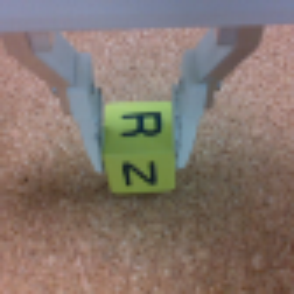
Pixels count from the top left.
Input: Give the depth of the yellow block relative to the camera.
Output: 6.9 inches
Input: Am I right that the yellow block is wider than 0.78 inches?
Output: yes
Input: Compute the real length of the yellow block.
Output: 1.8 inches
